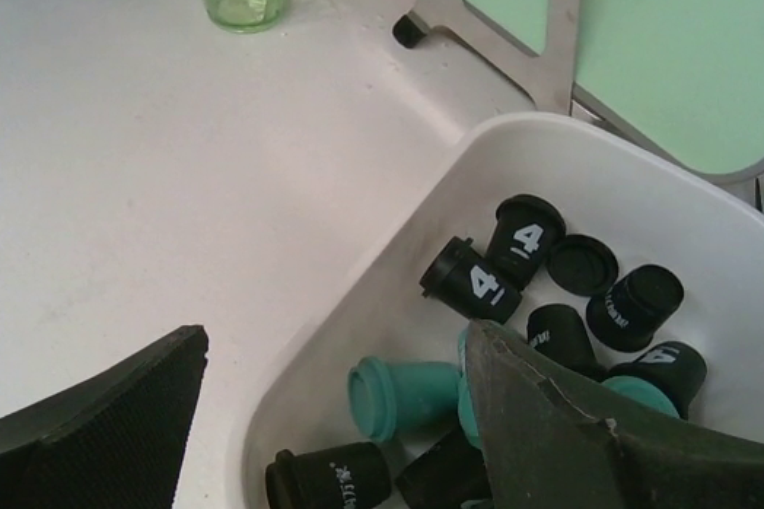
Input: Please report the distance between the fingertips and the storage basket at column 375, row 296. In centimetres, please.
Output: 11.0
